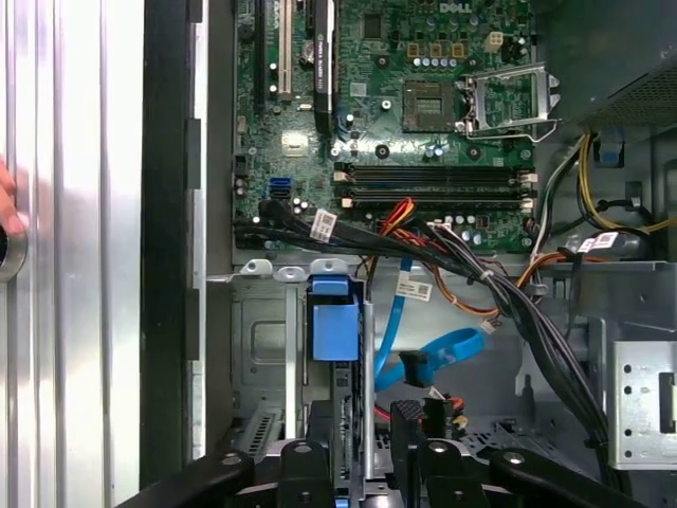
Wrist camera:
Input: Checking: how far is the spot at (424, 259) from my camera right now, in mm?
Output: 282 millimeters, roughly.
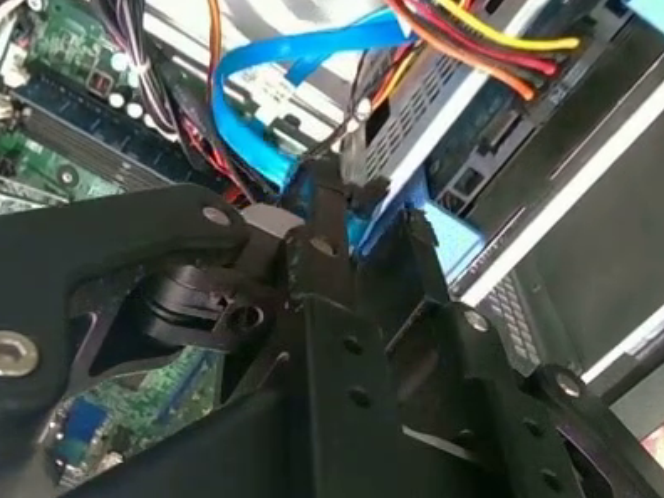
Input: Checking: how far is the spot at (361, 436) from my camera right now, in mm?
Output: 74 millimeters, roughly.
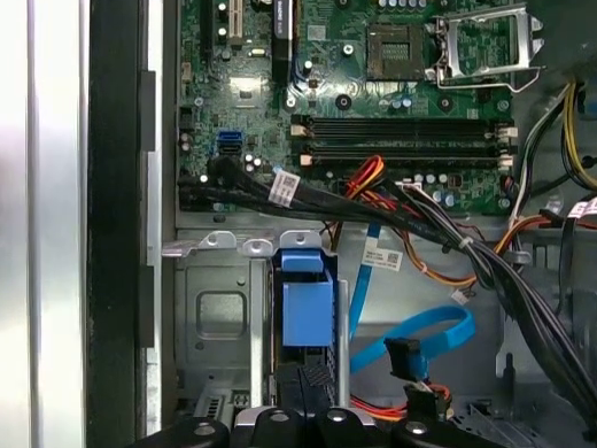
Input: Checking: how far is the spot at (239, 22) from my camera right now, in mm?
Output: 310 millimeters, roughly.
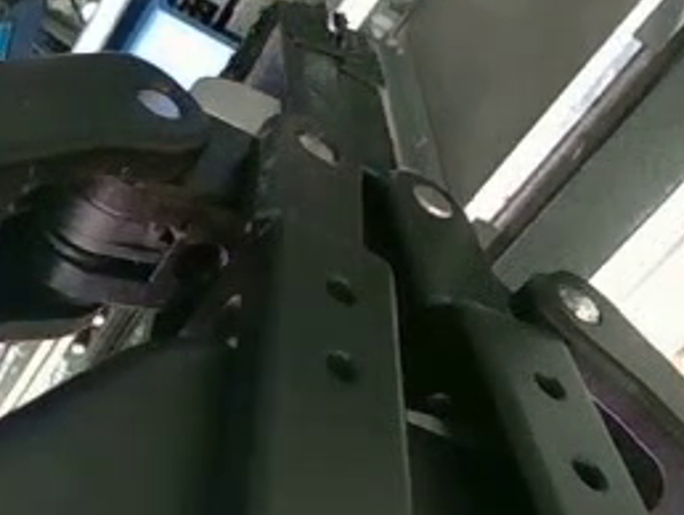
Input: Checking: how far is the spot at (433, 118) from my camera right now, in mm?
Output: 299 millimeters, roughly.
